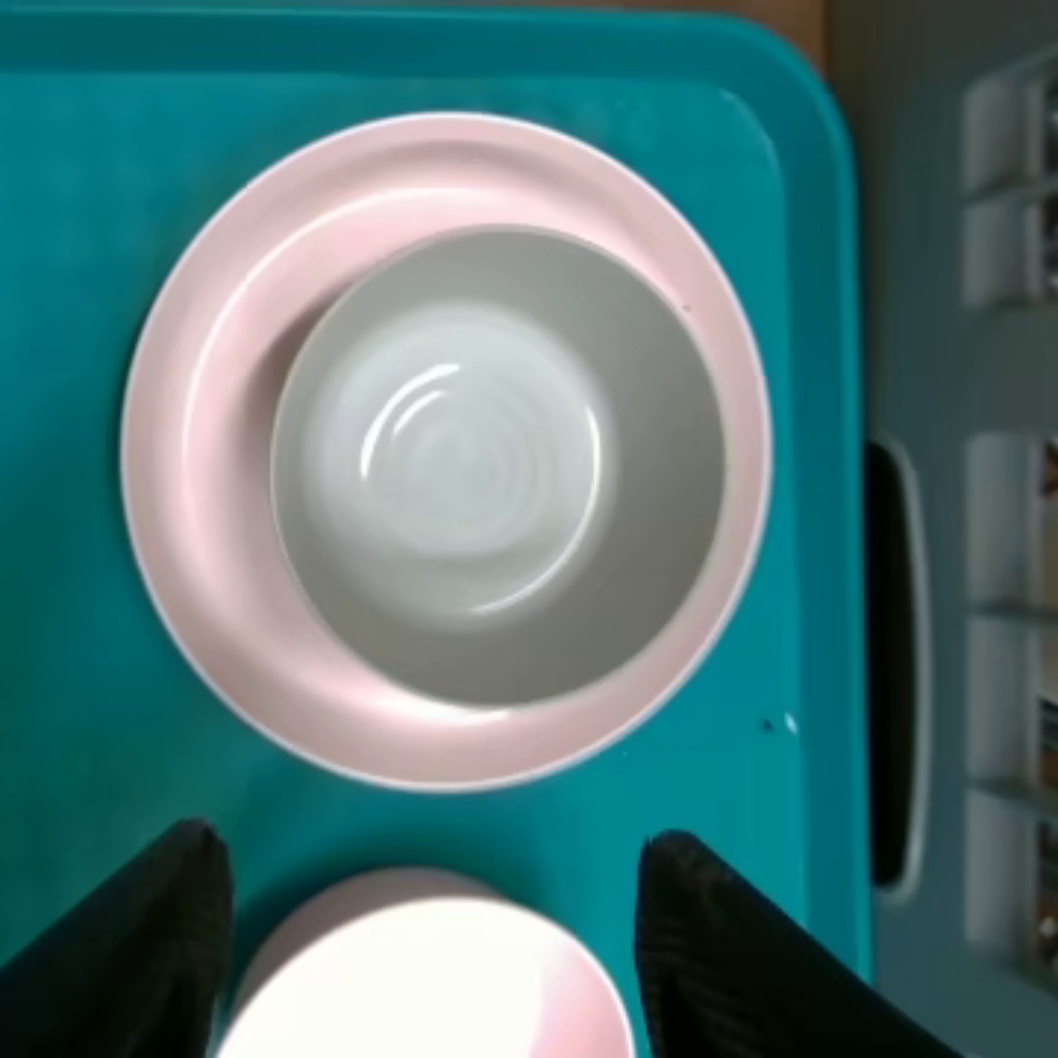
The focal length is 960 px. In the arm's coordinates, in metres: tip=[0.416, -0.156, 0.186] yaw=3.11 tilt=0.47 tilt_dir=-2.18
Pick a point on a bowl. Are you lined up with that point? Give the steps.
Bowl: pixel (412, 968)
Where the gripper would land: (263, 606)
Error right in the image ≈ 0.038 m
Error up in the image ≈ -0.099 m
Image right, in the arm's axes = (cos(yaw), sin(yaw)) = (cos(3.11), sin(3.11)) = (-1.000, 0.032)
Image up, in the arm's axes = (-sin(yaw), cos(yaw)) = (-0.032, -1.000)
Move = error right × image right + error up × image up = 0.038 × (-1.000, 0.032) + (-0.099) × (-0.032, -1.000) = (-0.035, 0.100) m
New position = tip + move = (0.416, -0.156) + (-0.035, 0.100) = (0.381, -0.056) m
Distance to move = √((-0.035)² + 0.100²) = 0.106 m
Lined up (within 0.02 m)? 0.106 ≥ 0.02, so no
